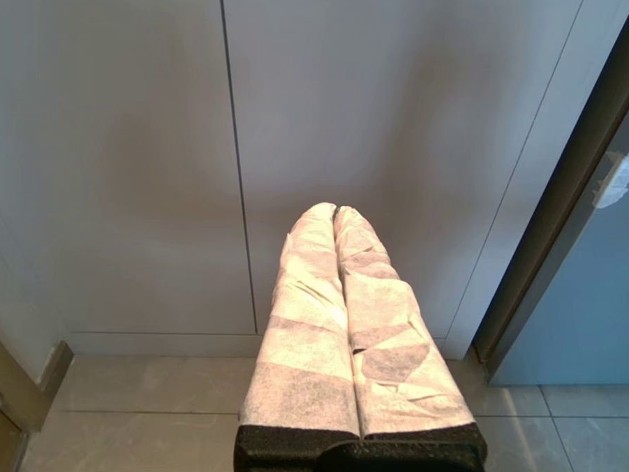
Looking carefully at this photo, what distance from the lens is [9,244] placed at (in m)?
0.83

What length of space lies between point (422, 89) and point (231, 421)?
79.4 centimetres

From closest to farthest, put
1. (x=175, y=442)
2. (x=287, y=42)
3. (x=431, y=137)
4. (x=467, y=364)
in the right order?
(x=287, y=42) → (x=431, y=137) → (x=175, y=442) → (x=467, y=364)

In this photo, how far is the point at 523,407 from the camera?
111.0 centimetres

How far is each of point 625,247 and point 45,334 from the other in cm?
115.3

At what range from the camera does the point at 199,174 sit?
29.39 inches

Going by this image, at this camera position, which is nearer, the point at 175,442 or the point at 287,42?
the point at 287,42

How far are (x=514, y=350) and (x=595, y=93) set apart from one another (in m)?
0.55

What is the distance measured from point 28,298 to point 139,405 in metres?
0.34

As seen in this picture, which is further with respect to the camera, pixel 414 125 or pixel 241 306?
pixel 241 306

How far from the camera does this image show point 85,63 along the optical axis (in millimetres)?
609

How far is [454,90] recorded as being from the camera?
673 millimetres

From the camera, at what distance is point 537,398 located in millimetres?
1127

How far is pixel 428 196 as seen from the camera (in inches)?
31.85

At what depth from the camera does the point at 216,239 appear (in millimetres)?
852

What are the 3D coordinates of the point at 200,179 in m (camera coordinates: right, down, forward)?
(-0.190, -0.094, 0.754)

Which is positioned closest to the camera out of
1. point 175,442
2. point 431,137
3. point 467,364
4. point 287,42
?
point 287,42

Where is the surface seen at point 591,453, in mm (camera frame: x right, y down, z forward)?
(604, 477, 1043)

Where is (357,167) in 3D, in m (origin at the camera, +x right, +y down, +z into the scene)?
(0.066, -0.111, 0.756)

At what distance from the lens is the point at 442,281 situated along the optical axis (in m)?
0.97

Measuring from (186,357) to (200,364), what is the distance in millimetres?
42

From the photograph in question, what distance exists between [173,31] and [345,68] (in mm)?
230

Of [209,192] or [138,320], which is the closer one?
[209,192]
